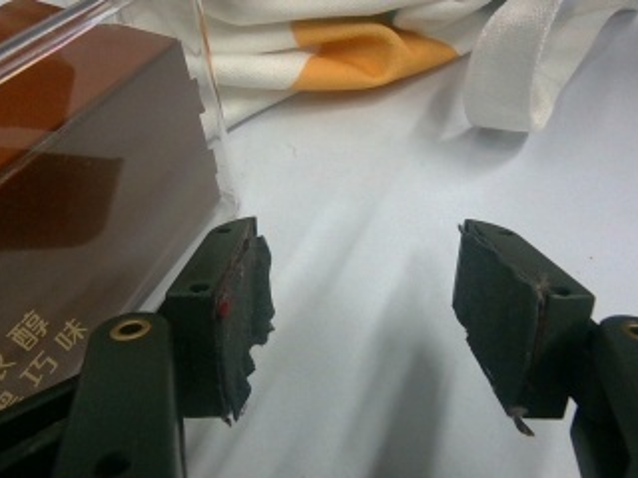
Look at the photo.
(1) What's the camera depth reading for the brown box at (16, 200)? Answer in a sentence.
Solution: Seen from the camera, the brown box at (16, 200) lies at a depth of 7.4 centimetres.
(2) how much further back is the surface at (473, 24) compared to the surface at (8, 164)
Answer in a sentence.
Solution: The depth of the surface at (473, 24) minus the depth of the surface at (8, 164) comes out to 9.6 centimetres.
(3) From where this photo was taken, how far away is the surface at (541, 126)? Answer in a sentence.
Solution: The camera is separated from the surface at (541, 126) by 15.6 centimetres.
(4) Is the surface at (302, 247) less than 5 centimetres away from where the picture was taken? Reply YES or NO.
Solution: NO.
(5) Which is nearer to us in this shot, the surface at (507, 295) or the surface at (383, 395)? Answer in a sentence.
Solution: In the depth comparison of the surface at (507, 295) and the surface at (383, 395), the closer one is the surface at (507, 295).
(6) Quick check: how far is the surface at (8, 164) from the surface at (491, 102)? Answer in a sentence.
Solution: The real-world distance between the surface at (8, 164) and the surface at (491, 102) is approximately 14.1 centimetres.
(7) Quick one: depth of the surface at (491, 102)? Answer in a sentence.
Solution: Along the camera's viewing axis, the surface at (491, 102) is 15.0 centimetres out.
(8) What is the true 3D distance from the surface at (541, 126) to the brown box at (16, 200)? Answer in a sentence.
Solution: Taking depth into account, the surface at (541, 126) and the brown box at (16, 200) are 16.0 centimetres apart.
